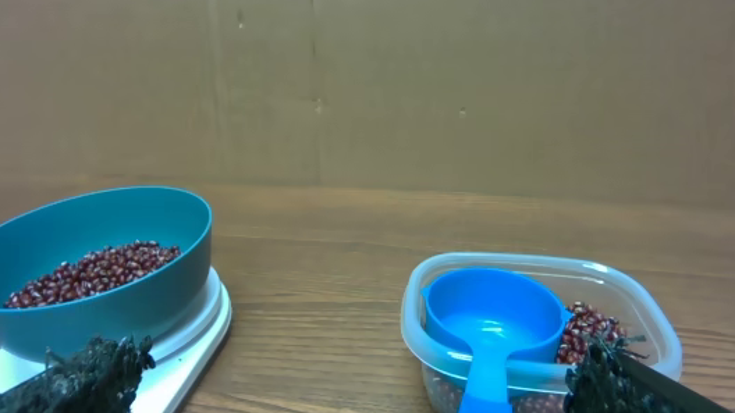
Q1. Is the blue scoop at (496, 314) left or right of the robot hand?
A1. Right.

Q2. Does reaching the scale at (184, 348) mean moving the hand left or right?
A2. Left.

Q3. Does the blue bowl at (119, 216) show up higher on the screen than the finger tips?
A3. Yes.

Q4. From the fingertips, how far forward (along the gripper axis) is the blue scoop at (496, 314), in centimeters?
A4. 19.3 cm.

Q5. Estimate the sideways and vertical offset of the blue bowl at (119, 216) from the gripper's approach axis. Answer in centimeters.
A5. 21.5 cm to the left, then 10.6 cm down.

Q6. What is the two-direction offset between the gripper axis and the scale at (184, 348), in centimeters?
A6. 13.0 cm to the left, then 16.4 cm down.

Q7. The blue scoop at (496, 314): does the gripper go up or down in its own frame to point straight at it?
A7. Down.

